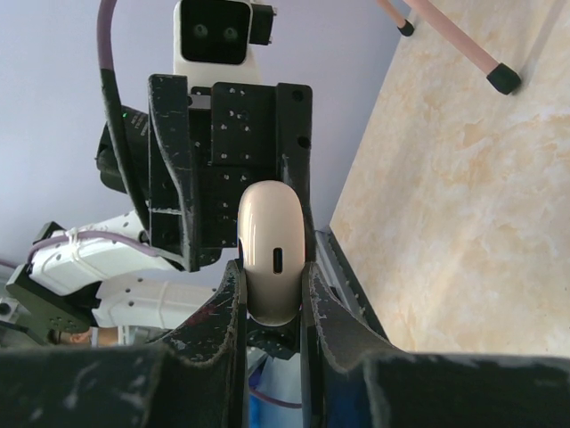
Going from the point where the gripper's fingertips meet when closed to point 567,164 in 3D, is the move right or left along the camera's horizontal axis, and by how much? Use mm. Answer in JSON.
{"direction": "right", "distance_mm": 206}

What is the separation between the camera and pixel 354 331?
82mm

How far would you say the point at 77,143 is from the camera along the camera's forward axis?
2.370 ft

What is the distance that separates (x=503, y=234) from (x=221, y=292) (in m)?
0.290

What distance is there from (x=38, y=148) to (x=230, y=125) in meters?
0.656

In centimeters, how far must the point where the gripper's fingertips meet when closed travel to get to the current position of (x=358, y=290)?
43.5

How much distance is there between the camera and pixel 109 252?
400 mm

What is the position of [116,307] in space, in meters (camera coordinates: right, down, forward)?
(-0.214, 0.118, 0.488)

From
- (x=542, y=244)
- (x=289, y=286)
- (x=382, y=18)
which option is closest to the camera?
(x=289, y=286)

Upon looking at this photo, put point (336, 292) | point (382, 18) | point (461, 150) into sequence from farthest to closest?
point (382, 18) → point (336, 292) → point (461, 150)

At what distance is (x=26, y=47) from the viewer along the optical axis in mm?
661

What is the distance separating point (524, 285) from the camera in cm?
28.1

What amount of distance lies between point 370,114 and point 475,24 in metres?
0.274

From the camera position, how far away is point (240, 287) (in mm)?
113

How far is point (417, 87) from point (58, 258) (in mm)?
510

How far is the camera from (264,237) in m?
0.131

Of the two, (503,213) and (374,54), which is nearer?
(503,213)

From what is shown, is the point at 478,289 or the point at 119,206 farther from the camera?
the point at 119,206

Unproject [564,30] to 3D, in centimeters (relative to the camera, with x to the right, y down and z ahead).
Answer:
(22.9, -15.0, 30.9)

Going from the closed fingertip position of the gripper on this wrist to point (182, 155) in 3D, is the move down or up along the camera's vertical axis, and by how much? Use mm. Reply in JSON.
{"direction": "up", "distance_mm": 51}

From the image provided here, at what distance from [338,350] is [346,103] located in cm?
72.6

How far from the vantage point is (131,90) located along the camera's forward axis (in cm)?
70.5

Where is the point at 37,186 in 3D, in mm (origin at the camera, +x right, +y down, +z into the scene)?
(-477, -52, 744)

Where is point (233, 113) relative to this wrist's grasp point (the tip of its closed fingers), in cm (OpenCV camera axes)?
(-2.9, -8.1, 7.9)

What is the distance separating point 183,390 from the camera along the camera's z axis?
0.138 ft

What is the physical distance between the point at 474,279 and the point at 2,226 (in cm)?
84.7

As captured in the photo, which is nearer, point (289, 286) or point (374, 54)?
point (289, 286)
